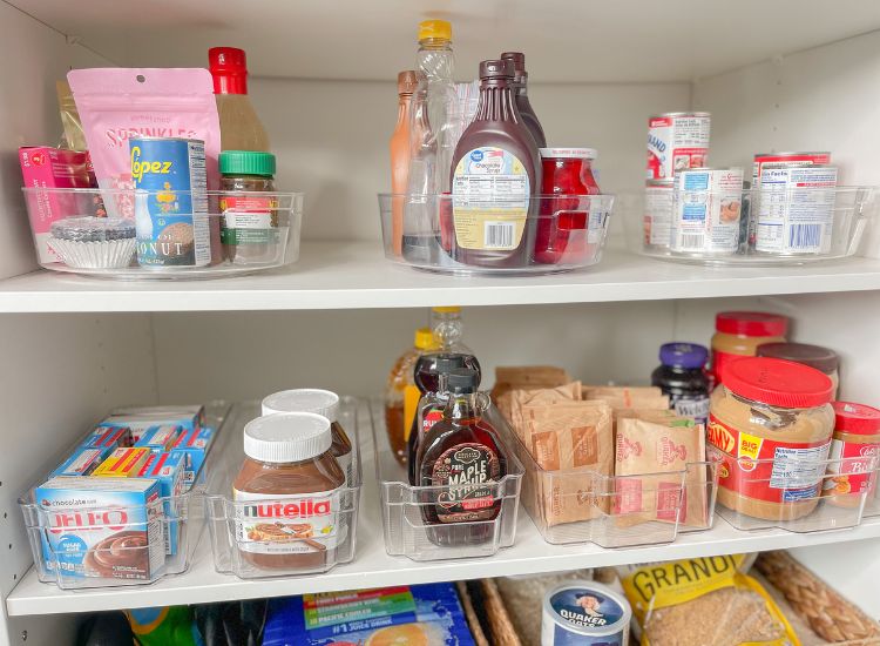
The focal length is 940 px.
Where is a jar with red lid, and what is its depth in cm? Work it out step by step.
Pixel: (771, 437)
Endpoints: (770, 519), (771, 358)
Size in pixels = √((771 − 770)² + (519 − 358)²) = 161 px
Real size ≈ 15.7 cm
Depth = focal length × real size ÷ size in pixels = 940 × 15.7 ÷ 161 = 91.7 cm
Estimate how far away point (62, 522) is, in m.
0.830
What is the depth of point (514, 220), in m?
0.859
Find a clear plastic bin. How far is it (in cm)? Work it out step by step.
Pixel: (170, 247)
Endpoints: (32, 230), (297, 233)
Size in pixels = √((297 − 32)² + (233 − 230)²) = 265 px
Real size ≈ 23.9 cm
Depth = focal length × real size ÷ size in pixels = 940 × 23.9 ÷ 265 = 84.8 cm
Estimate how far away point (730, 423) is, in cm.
93.2
